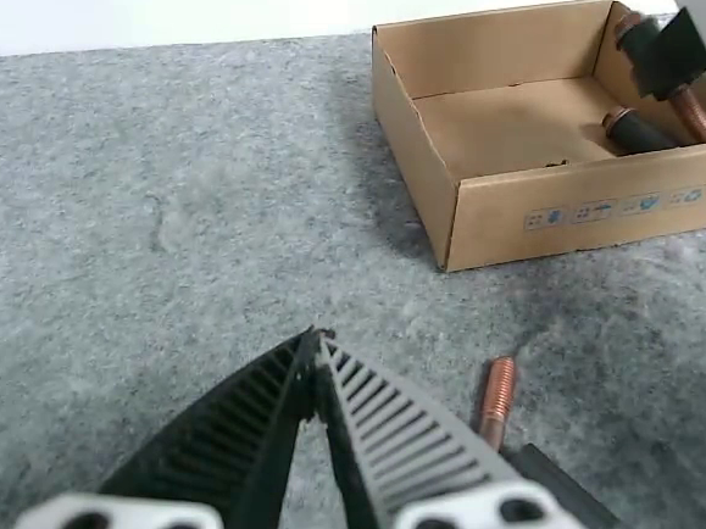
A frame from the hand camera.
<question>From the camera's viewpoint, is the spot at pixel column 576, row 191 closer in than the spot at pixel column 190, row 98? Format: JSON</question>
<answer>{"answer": true}</answer>
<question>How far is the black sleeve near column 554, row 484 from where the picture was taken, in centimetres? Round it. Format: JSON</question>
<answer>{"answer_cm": 18}</answer>
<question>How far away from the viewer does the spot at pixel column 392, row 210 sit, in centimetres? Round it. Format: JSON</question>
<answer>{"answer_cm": 28}</answer>
